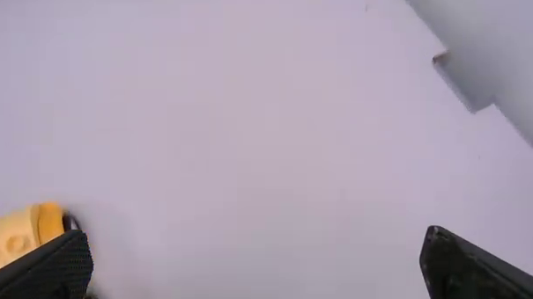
[INFO] fingertip distance (the yellow car at (7,237)): 15 cm.
